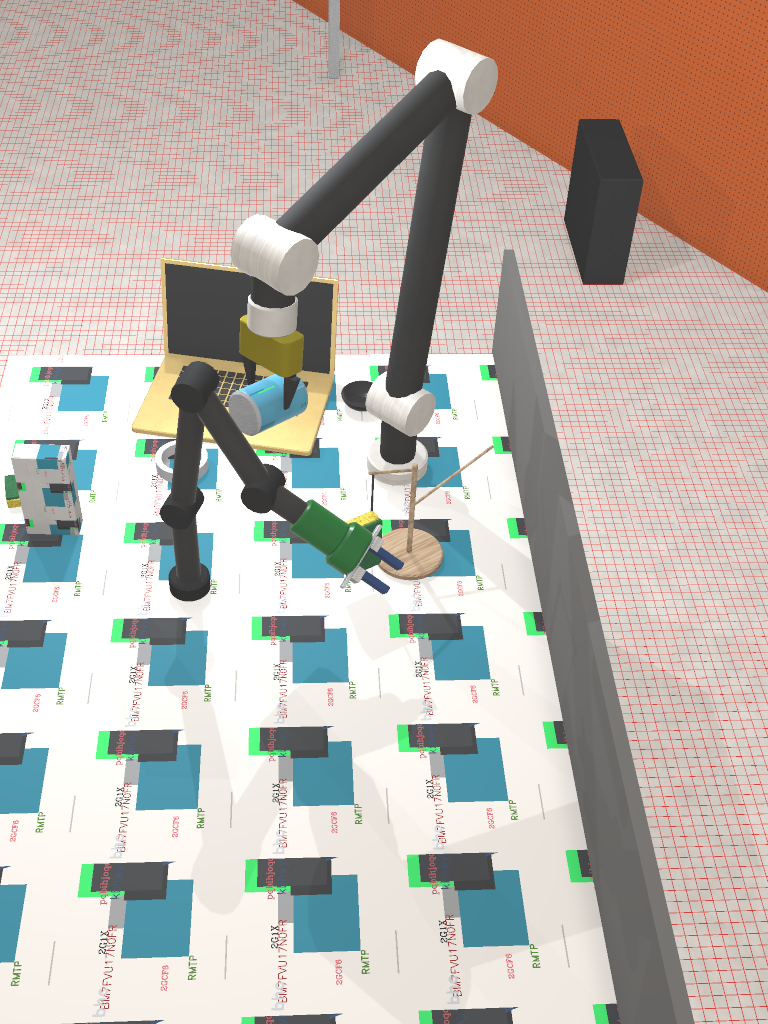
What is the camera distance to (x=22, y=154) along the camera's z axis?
4643 mm

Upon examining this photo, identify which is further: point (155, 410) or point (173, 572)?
point (155, 410)

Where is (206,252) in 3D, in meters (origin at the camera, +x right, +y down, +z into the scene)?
(-0.585, -0.855, 4.223)

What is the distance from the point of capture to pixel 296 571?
2.250m

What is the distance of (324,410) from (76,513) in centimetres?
55.9

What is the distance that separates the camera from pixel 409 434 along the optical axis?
2.334m

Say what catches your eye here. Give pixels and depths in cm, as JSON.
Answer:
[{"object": "bowl", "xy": [356, 394], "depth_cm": 260.4}]

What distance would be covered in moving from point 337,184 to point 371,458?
0.662 meters

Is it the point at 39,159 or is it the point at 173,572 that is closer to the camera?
the point at 173,572

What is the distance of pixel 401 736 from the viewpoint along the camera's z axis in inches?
78.86

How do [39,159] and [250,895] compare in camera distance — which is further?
[39,159]

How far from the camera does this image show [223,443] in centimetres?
192.4

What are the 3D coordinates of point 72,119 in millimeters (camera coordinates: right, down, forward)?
(-1178, -1484, 4847)

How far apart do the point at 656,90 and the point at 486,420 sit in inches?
84.60

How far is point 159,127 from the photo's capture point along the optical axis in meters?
4.827

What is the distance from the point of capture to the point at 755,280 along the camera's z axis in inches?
165.18

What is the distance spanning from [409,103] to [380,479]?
738 mm

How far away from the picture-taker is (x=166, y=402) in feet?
8.381
